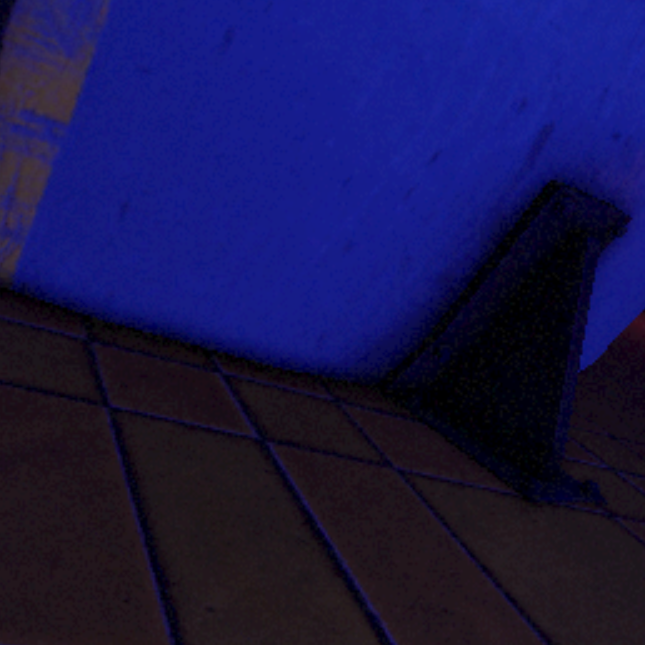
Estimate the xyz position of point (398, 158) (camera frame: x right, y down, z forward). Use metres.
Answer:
(0.22, -0.50, 2.43)

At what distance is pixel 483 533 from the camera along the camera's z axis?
2.23 meters

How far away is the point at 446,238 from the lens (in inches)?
107

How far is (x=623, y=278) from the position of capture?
3.45 m

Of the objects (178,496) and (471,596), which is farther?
(471,596)

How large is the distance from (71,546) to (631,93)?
89.1 inches

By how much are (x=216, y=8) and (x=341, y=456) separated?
4.20 ft

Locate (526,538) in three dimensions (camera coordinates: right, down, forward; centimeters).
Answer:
(55, 59, 232)

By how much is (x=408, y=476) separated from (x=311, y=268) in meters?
0.71

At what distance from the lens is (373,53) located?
223cm

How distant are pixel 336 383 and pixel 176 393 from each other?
86cm

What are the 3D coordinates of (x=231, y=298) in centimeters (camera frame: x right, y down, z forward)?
(-31, -9, 260)

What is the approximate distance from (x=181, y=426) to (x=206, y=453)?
132mm

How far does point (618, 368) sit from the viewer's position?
6403 mm

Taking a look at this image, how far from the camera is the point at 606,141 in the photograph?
2.75m

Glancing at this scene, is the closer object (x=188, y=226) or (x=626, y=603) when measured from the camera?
(x=626, y=603)

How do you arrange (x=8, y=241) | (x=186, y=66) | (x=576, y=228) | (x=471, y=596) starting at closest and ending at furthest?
(x=471, y=596) → (x=186, y=66) → (x=8, y=241) → (x=576, y=228)

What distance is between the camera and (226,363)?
269cm

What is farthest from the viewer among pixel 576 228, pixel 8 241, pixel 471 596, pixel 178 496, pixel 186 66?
pixel 576 228

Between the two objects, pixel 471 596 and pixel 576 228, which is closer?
pixel 471 596

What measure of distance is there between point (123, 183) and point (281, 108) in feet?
1.67

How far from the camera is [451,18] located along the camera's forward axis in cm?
226

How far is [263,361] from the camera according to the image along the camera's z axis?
9.35 ft
